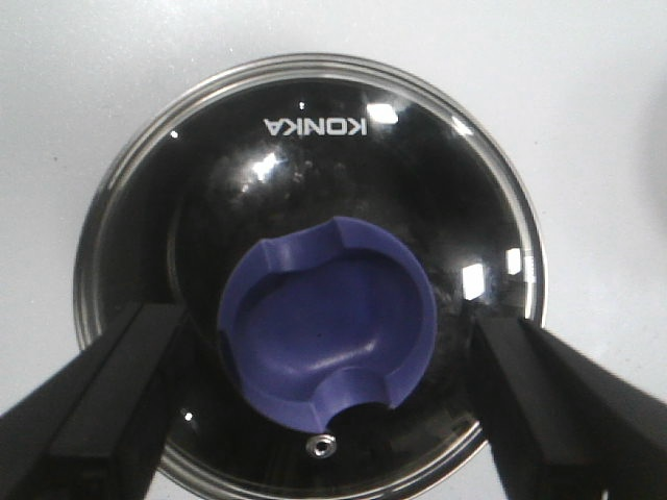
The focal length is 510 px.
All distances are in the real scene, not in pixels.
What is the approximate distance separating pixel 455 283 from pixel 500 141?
0.421 ft

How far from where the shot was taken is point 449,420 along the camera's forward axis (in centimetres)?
19.8

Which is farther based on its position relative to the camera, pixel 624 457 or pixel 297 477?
pixel 297 477

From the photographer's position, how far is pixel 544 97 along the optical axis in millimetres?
285

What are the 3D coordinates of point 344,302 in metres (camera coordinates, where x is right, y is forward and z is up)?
(0.003, 0.148, -0.022)

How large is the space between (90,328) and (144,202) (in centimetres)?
4.9

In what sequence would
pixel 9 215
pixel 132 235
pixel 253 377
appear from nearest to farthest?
pixel 253 377
pixel 132 235
pixel 9 215

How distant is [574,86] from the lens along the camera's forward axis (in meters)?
0.286

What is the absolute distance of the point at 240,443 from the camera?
189 millimetres

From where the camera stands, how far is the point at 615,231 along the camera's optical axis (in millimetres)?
294

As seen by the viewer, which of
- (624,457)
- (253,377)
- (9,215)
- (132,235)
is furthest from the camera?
(9,215)

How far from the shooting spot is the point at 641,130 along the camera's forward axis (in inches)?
11.46

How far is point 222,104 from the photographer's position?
18.0 cm

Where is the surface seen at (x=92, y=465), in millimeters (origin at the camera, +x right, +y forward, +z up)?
(-32, 68, -31)

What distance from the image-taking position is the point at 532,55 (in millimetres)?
283

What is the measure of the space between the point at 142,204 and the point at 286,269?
0.242ft

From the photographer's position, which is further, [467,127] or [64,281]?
[64,281]

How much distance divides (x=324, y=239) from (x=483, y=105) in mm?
176

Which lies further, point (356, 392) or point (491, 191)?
point (491, 191)

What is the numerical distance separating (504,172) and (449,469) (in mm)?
117

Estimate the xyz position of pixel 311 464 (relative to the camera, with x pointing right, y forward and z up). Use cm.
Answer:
(-0.9, 19.1, -8.8)

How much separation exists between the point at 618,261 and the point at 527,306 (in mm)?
132

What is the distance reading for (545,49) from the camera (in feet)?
0.930
